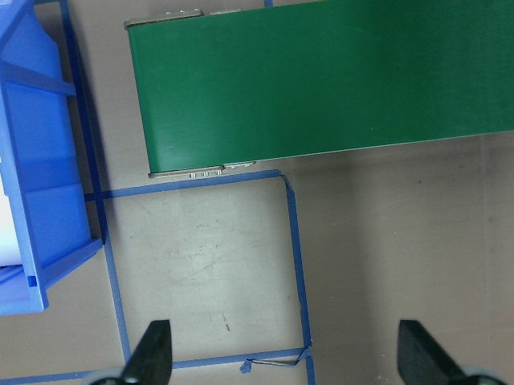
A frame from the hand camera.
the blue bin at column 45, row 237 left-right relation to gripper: Left.
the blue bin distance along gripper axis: 21.0 cm.
